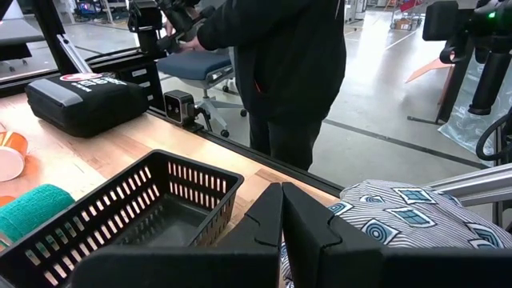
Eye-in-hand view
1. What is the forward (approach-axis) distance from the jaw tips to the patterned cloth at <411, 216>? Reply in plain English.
The approach-axis offset between the TCP and the patterned cloth at <411, 216> is 5.3 cm.
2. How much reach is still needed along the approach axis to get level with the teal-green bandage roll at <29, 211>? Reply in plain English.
To be level with the teal-green bandage roll at <29, 211>, the gripper must still advance 9.2 cm.
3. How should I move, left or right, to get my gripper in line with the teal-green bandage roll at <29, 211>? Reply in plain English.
Relative to the gripper, the teal-green bandage roll at <29, 211> is on the left.
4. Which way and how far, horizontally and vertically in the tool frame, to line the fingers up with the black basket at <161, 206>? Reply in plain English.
The alignment correction needed for the black basket at <161, 206> in the end effector's frame is 11.4 cm to the left and 9.9 cm down.
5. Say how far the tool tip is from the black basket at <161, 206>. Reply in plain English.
The black basket at <161, 206> lies roughly 20.6 cm from the fingertips.
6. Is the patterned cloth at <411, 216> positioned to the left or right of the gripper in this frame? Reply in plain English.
For alignment with the patterned cloth at <411, 216>, the direction of travel is right.
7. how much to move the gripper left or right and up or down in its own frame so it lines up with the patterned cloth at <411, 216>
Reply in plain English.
The alignment correction needed for the patterned cloth at <411, 216> in the tool frame is 9.5 cm to the right and 5.0 cm down.
